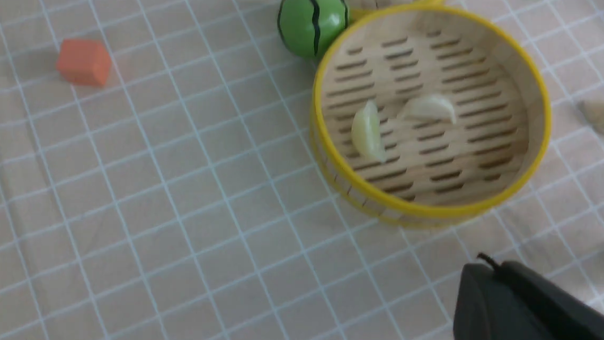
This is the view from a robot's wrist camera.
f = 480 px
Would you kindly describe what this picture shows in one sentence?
A round yellow-rimmed container with two small pale objects inside sits on a grey tiled surface, with a green rounded object and a small reddish block nearby and a dark gripper at the lower right.
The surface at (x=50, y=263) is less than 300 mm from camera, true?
No.
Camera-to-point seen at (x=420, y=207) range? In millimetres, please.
410 mm.
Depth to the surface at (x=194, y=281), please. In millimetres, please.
445 mm.
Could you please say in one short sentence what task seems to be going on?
The gripper may be about to pick up or sort small objects around a round container.
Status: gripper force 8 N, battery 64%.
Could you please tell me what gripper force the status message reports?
The reported gripper force is 8 N.
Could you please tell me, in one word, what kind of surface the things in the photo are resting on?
Tiles
